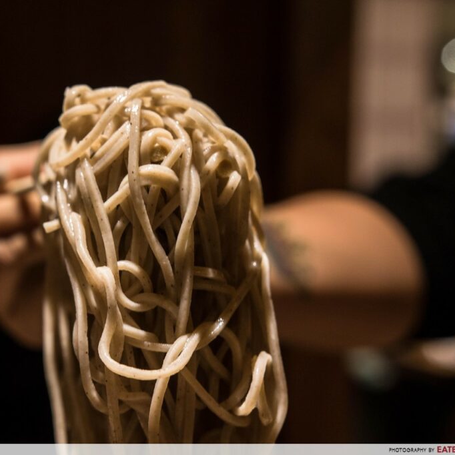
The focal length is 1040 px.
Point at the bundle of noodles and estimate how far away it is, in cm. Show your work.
Location: (157, 273)
Edge pixels: (127, 89), (181, 442)
Span in the image = sqrt((181 - 127)**2 + (442 - 89)**2) = 357 px
True span ~ 17.0 cm
Depth = focal length * true span / span in the image = 1040 * 17.0 / 357 = 49.5 cm
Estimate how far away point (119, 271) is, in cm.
49.1
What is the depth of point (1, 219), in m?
0.683
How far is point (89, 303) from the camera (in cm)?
49.0
